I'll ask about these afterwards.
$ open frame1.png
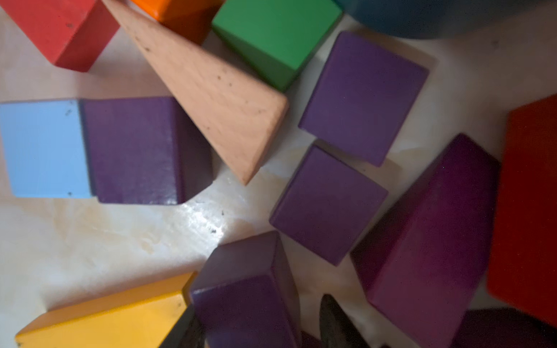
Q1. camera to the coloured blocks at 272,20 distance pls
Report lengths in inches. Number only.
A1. 2.9

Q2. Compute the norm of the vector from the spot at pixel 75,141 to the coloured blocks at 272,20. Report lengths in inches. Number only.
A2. 2.7

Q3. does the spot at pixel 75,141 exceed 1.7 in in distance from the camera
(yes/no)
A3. yes

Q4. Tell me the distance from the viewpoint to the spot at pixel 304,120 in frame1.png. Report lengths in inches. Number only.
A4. 3.1

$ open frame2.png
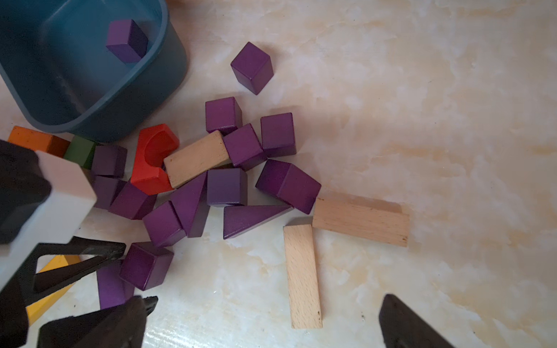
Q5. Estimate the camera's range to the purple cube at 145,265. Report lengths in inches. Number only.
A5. 8.0

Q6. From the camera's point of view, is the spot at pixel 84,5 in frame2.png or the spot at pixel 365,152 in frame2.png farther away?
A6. spot at pixel 84,5 in frame2.png

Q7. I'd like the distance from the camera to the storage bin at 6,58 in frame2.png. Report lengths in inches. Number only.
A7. 9.1

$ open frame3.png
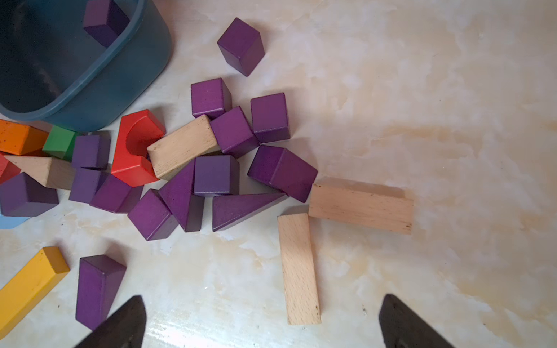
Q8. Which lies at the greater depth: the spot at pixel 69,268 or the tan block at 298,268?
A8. spot at pixel 69,268

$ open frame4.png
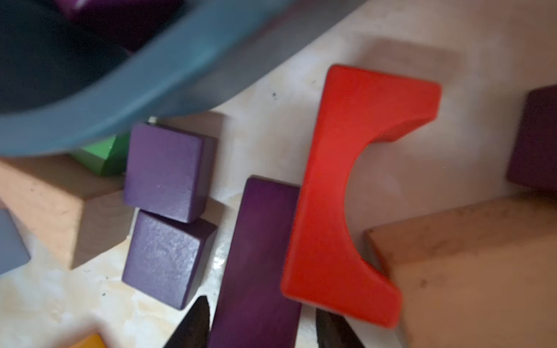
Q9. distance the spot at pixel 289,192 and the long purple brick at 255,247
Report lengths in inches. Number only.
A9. 0.9

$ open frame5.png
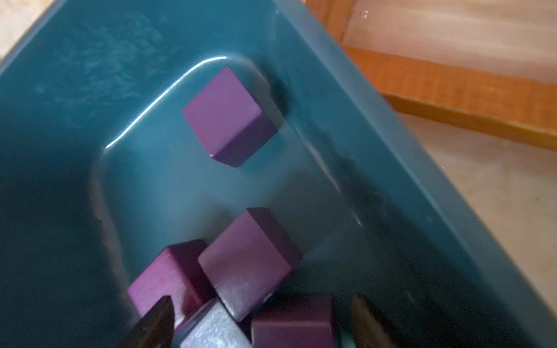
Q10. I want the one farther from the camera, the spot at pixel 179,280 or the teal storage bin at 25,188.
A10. teal storage bin at 25,188

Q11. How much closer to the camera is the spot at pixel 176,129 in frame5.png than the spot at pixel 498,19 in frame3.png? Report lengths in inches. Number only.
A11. 3.2

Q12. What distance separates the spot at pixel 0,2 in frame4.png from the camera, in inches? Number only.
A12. 2.4

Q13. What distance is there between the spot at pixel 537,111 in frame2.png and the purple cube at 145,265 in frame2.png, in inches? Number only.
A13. 14.2

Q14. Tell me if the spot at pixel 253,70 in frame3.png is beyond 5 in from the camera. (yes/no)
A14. yes

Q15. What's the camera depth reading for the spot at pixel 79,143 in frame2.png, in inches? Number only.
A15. 9.9

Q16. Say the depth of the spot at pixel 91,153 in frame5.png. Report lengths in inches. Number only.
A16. 5.8

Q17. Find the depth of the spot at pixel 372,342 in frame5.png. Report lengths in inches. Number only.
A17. 3.4

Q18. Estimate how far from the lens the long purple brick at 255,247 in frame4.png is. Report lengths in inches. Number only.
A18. 3.4

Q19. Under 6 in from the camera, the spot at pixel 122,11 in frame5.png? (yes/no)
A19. yes

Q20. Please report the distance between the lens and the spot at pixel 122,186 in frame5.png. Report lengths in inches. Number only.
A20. 5.8

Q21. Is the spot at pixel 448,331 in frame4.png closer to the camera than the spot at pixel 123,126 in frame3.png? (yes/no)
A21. yes

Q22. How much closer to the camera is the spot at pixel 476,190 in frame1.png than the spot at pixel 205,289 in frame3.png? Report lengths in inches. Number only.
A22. 4.7

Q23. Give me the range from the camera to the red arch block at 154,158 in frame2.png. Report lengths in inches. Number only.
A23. 9.2

